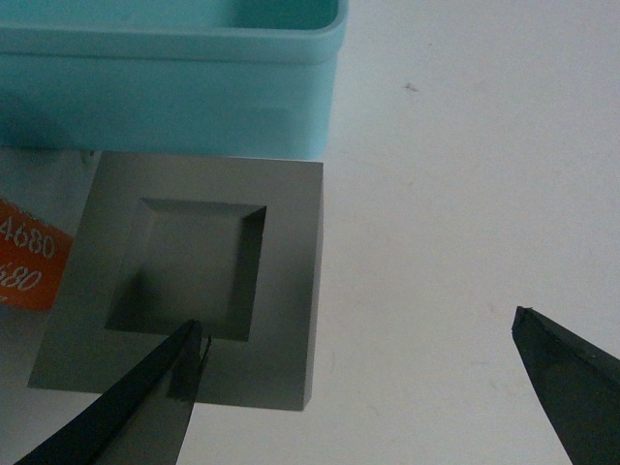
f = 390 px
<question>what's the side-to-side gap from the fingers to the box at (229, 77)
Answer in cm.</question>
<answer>Close to 4.4 cm left.</answer>
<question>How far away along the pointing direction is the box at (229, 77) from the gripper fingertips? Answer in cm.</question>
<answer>Estimated 10.5 cm.</answer>
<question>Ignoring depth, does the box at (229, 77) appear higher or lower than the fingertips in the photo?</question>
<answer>The box at (229, 77) is higher in the photo.</answer>
